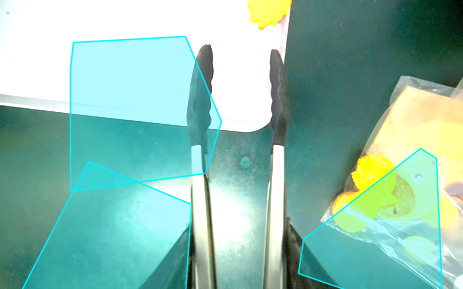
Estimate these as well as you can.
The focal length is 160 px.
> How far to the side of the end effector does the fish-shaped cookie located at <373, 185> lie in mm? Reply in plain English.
The left/right gap between the gripper fingers and the fish-shaped cookie located at <373, 185> measures 140 millimetres right.
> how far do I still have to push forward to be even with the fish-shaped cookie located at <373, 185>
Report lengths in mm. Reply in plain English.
The fingertips would draw level with the fish-shaped cookie located at <373, 185> after a forward move of 70 millimetres.
